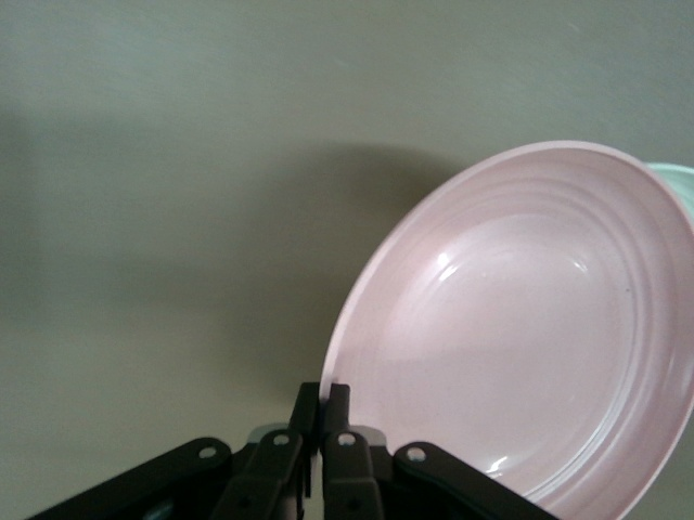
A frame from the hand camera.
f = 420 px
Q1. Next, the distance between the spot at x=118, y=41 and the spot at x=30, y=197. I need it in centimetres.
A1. 11.8 centimetres

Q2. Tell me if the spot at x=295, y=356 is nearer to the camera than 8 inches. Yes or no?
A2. No

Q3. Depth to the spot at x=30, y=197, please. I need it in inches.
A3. 10.8 inches

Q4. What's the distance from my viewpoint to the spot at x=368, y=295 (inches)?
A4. 6.2 inches

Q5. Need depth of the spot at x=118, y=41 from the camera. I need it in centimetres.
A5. 24.7 centimetres

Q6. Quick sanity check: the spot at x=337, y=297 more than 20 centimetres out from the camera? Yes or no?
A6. Yes

